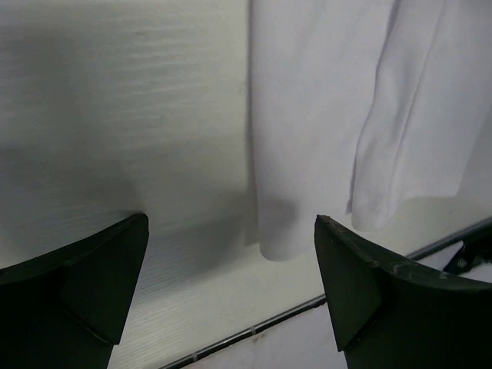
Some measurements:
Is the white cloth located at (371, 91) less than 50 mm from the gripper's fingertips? no
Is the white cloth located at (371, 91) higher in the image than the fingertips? yes
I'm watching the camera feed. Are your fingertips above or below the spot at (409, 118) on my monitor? below
